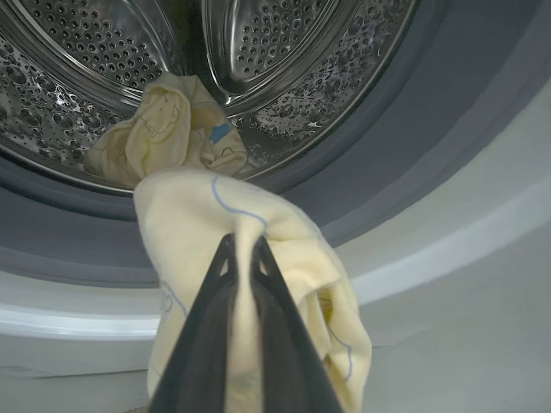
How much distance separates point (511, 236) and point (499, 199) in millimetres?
40

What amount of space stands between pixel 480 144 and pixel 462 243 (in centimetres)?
7.8

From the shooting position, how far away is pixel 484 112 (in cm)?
11.8

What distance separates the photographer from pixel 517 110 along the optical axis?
0.110 meters

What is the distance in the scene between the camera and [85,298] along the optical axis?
0.692 feet

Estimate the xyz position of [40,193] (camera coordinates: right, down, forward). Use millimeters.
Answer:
(-173, -9, 185)

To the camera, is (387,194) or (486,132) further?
(387,194)

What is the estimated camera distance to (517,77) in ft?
0.343

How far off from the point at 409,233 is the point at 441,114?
0.071m

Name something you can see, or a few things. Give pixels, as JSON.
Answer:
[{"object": "washing machine", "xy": [478, 172]}]

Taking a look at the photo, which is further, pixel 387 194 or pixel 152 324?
pixel 152 324

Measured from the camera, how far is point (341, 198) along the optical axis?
185mm

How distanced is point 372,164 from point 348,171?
0.017 meters

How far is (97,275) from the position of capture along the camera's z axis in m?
0.185

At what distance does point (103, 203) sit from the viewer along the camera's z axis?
0.713 ft

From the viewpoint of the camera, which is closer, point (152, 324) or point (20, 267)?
point (20, 267)

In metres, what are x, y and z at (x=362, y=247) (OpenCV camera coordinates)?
(0.055, 0.026, 0.188)

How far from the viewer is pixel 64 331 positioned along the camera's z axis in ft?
0.752
